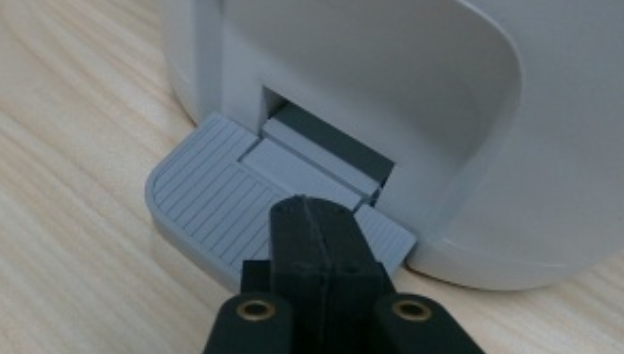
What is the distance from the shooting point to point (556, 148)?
0.282 ft

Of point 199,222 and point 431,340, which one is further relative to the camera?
point 199,222

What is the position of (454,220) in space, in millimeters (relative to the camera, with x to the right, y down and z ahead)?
(32, 10, 108)

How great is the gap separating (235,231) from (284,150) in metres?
0.03

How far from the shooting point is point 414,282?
13.0 centimetres

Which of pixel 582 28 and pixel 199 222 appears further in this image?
pixel 199 222

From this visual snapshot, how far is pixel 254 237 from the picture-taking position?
11.6 cm

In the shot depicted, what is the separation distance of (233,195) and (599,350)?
0.11m

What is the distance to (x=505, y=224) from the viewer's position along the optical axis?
0.10 meters

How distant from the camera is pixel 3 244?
0.11m

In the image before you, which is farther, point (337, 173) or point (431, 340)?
point (337, 173)

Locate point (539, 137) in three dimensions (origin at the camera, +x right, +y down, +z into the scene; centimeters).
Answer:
(3.9, -0.7, 8.5)

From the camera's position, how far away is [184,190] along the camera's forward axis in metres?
0.12

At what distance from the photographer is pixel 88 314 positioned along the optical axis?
107 mm

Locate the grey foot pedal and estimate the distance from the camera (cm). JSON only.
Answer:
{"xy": [207, 195], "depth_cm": 12.1}

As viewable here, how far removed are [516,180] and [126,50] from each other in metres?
0.15

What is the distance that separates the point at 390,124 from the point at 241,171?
0.04 meters

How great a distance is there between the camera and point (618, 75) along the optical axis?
0.243 feet
